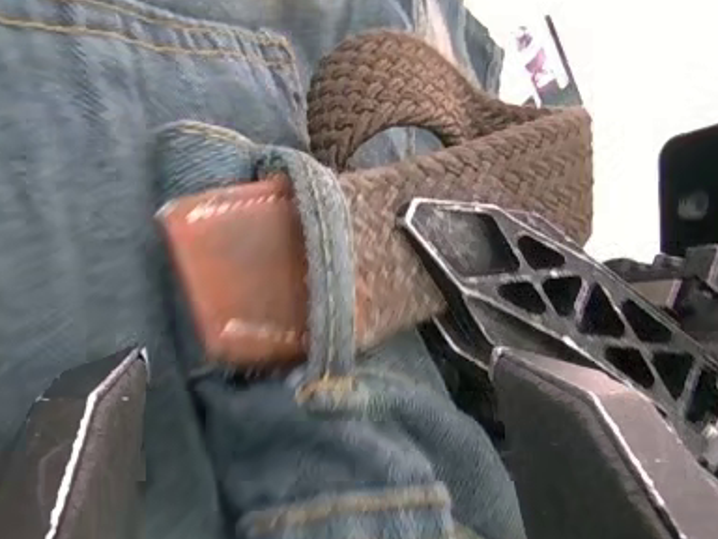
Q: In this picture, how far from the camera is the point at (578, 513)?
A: 7.7 cm
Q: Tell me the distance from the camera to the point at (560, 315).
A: 13.7 cm
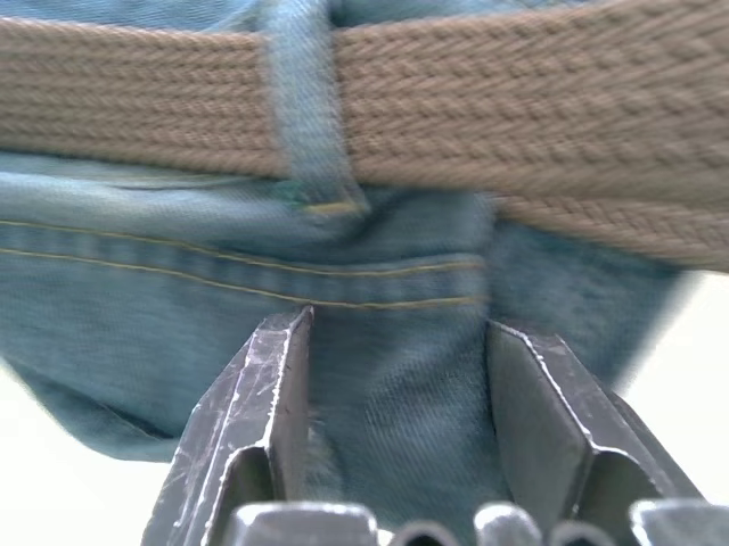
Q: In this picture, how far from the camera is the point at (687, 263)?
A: 8.4 cm
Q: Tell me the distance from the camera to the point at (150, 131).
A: 10.3 cm
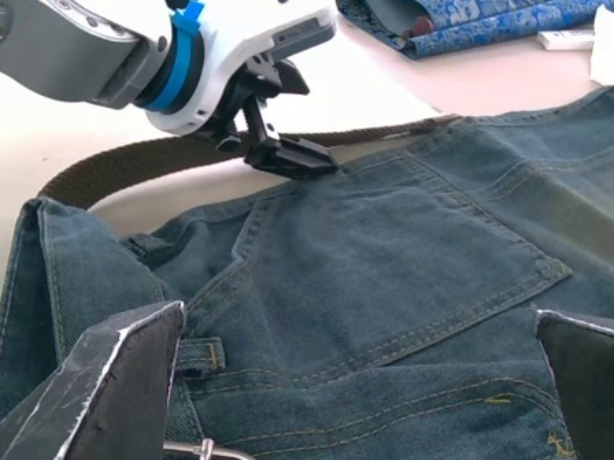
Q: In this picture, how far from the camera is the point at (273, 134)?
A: 33.2 cm
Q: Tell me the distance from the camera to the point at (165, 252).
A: 30.7 cm
